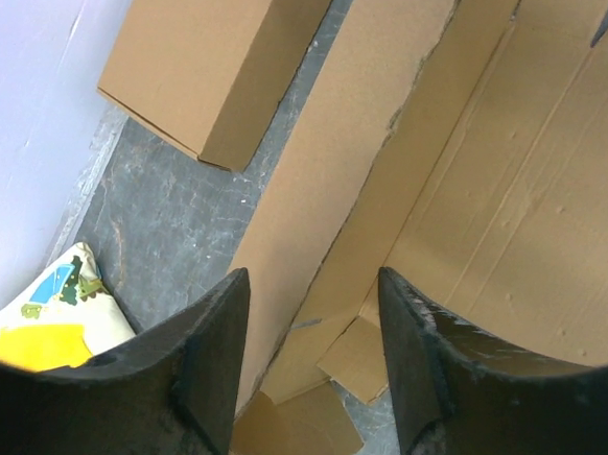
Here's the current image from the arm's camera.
(1) How far back from the lens is the surface at (371, 306), in cm?
Solution: 33.2
(2) Please tell me the depth of the surface at (326, 187) as seen from the camera. Measure in cm.
Solution: 17.1
(3) What distance is there between the surface at (326, 187) and the surface at (134, 82), in cm?
Solution: 33.2
